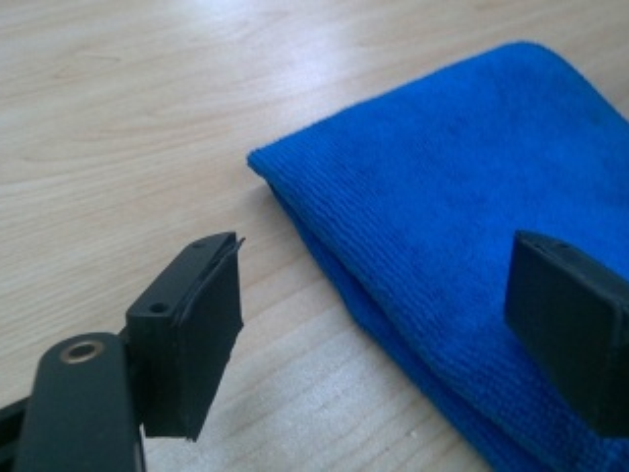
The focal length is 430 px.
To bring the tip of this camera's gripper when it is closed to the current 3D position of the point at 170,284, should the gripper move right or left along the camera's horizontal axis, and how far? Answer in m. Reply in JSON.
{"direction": "left", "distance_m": 0.039}

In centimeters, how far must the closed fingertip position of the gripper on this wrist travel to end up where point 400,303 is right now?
1.8

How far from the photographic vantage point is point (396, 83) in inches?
8.48

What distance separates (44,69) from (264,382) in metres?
0.193

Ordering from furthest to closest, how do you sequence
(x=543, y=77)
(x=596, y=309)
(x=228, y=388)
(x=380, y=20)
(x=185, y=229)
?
(x=380, y=20) → (x=543, y=77) → (x=185, y=229) → (x=228, y=388) → (x=596, y=309)

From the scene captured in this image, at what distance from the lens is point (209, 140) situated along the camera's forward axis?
18.7cm

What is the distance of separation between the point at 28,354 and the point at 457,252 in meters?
0.134

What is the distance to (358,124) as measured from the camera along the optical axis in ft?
0.530

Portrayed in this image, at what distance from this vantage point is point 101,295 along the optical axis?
14.3 centimetres

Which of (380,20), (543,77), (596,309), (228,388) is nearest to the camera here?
(596,309)

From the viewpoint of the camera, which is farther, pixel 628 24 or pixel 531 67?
pixel 628 24

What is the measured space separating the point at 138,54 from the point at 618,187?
9.05 inches

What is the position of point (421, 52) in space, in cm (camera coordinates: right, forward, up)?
(5.9, 23.3, 10.1)

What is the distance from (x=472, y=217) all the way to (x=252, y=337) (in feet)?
0.272

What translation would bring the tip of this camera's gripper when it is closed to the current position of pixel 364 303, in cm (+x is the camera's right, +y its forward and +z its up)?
(0.2, 2.1, -1.4)

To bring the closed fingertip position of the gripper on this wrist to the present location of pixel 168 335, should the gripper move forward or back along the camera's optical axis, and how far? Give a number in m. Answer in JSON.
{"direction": "back", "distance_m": 0.046}

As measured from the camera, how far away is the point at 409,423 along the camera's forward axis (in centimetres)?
12.2

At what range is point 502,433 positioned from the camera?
0.102 meters

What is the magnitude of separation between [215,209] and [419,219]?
0.077 m

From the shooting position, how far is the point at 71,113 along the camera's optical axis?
19.5 centimetres

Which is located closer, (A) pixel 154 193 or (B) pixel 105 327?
(B) pixel 105 327

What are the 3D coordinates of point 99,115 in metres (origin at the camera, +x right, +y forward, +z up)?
(-0.097, 0.195, 0.055)

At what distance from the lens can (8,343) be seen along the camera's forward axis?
5.24 inches

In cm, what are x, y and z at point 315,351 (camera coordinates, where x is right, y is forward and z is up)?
(0.0, 13.4, -3.6)

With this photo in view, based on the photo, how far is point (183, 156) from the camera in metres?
0.181

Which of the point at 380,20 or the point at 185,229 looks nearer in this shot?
the point at 185,229

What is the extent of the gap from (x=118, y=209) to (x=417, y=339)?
0.119 metres
